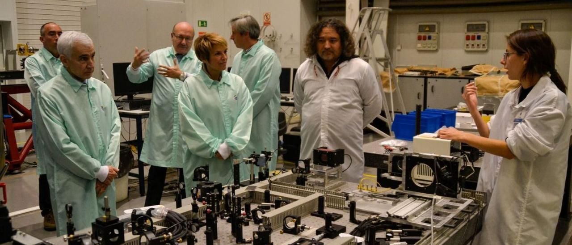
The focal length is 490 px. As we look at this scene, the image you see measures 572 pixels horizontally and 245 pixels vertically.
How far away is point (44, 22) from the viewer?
301 inches

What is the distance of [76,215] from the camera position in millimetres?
2271

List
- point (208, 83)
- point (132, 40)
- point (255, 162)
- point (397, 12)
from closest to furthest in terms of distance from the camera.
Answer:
point (255, 162) < point (208, 83) < point (132, 40) < point (397, 12)

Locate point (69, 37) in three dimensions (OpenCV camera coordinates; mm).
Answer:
(-983, -385, 2234)

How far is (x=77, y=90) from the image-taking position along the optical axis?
2.28 m

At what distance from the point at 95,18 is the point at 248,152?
3.32 metres

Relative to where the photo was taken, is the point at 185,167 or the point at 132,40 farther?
the point at 132,40

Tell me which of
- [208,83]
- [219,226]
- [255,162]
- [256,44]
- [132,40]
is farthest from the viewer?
[132,40]

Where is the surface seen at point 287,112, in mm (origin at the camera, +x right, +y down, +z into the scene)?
(17, -149, 7602)

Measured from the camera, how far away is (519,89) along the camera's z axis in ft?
6.83

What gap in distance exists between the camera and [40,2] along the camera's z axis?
7.57 meters

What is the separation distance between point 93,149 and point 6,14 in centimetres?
583

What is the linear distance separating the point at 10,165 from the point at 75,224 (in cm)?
350

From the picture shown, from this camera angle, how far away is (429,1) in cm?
682

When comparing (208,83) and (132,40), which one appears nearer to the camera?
(208,83)

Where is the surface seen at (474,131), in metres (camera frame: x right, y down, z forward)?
(1.28, 0.06, 3.32)

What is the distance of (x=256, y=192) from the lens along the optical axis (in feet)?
6.53

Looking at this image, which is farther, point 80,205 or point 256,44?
point 256,44

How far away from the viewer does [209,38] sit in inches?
101

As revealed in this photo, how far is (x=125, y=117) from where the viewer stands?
4543 mm

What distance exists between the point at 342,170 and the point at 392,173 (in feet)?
1.76

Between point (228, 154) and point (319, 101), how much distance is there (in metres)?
0.63

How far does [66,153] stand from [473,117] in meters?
1.85
